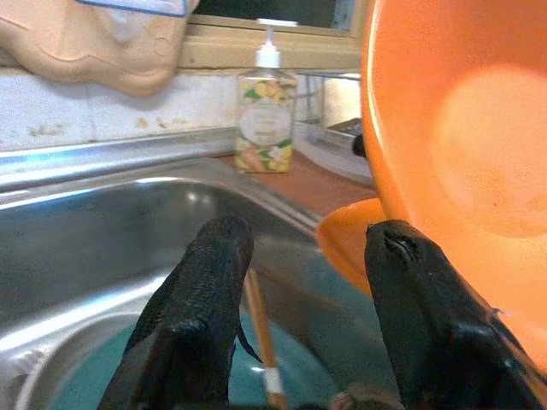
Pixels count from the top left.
Prompt: I need to know which of the soap bottle at pixel (267, 120) and the chopstick at pixel (261, 337) is farther from the camera.
Response: soap bottle

Prompt: How far does the chopstick at pixel (261, 337) sit from the soap bottle at pixel (267, 120)? Report lengths in inches. Digits only.
Response: 9.9

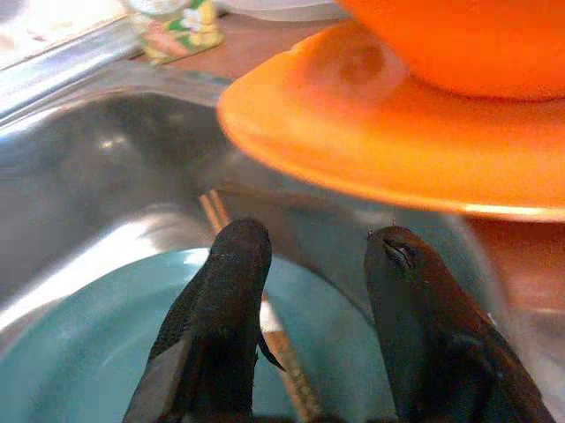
Prompt: I need to know which of the point at (396, 245) and the teal plate at pixel (79, 352) is farther from the camera.
Response: teal plate at pixel (79, 352)

Prompt: How far does the point at (396, 245) sit from the teal plate at pixel (79, 352)? Report lengths in inches. Digits only.
Response: 8.8

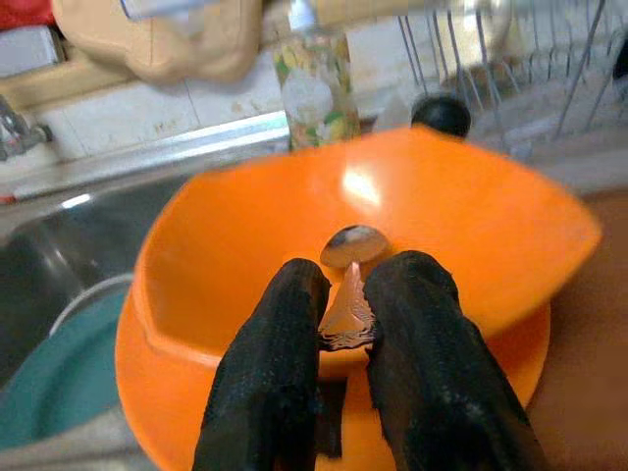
Prompt: I need to know which of the point at (467, 26) and the metal spoon at pixel (352, 245) is farther from the camera.
Response: point at (467, 26)

Prompt: How far does the point at (362, 232) sit from the point at (398, 160)? Report lengths in inches. Digits only.
Response: 2.2

